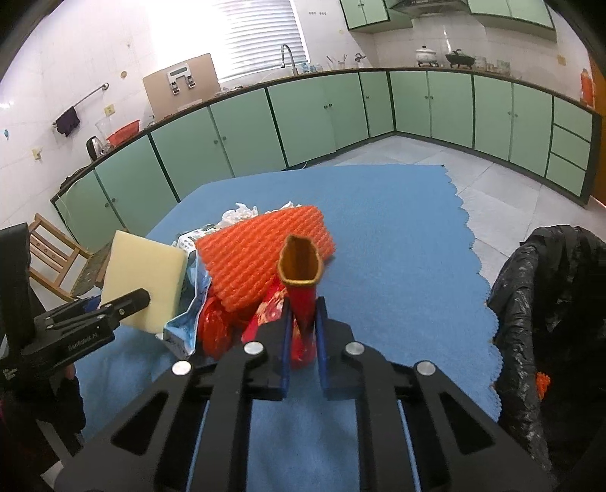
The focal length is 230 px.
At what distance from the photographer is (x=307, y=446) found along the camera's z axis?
0.362 ft

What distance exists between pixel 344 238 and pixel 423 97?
7.042 feet

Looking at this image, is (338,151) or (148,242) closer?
(148,242)

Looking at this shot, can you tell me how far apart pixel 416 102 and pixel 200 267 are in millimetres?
2314

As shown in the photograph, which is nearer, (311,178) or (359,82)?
(311,178)

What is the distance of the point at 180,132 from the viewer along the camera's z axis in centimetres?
118.9

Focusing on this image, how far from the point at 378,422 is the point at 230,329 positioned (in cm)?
16.3

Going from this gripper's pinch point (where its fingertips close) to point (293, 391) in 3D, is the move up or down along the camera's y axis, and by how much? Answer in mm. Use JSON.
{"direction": "down", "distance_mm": 67}

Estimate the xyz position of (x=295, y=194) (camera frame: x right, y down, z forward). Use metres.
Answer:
(-0.016, -0.087, 0.372)

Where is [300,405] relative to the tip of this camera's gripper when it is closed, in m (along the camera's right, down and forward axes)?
(-0.005, 0.073, 0.006)

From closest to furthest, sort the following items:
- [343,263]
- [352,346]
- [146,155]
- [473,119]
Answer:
[352,346]
[343,263]
[146,155]
[473,119]

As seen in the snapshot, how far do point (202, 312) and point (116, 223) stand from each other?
5.184 ft

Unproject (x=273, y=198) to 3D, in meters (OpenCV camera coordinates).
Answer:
(-0.053, -0.084, 0.382)

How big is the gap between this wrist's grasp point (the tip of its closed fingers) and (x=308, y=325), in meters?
0.02

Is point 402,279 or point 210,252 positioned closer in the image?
point 210,252

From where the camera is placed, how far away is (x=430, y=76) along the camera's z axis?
137.2cm

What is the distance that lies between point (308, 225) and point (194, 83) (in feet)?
5.56

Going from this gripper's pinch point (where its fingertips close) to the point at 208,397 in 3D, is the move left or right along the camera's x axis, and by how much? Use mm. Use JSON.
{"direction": "left", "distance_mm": 33}

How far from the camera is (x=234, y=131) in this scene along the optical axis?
1.38 m

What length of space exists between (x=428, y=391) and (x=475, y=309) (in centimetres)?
14.4

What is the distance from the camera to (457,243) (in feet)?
0.69

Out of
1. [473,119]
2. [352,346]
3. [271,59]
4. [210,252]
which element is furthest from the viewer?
[271,59]

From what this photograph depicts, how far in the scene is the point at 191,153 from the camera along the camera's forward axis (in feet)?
4.26

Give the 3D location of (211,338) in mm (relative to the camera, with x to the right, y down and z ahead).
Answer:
(-75, 72, 167)

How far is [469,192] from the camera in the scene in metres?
1.11

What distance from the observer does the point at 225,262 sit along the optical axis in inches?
6.91

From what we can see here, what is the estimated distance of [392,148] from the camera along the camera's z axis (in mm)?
1810
